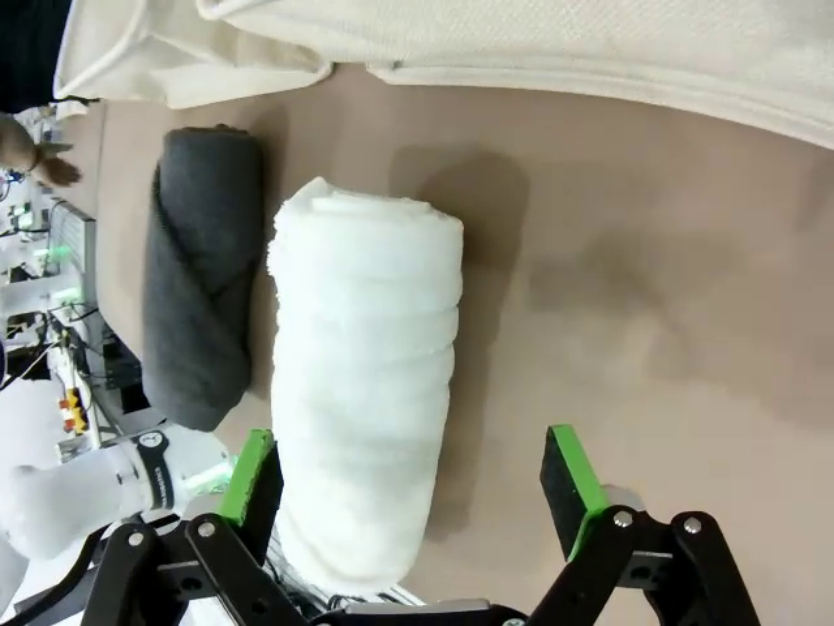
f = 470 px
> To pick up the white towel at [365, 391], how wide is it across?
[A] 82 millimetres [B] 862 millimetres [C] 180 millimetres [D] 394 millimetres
A
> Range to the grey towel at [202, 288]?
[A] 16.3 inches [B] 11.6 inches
B
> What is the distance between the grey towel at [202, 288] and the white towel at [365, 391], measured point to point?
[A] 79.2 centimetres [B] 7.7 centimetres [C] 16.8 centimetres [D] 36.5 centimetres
C
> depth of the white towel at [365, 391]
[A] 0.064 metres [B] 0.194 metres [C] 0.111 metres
B
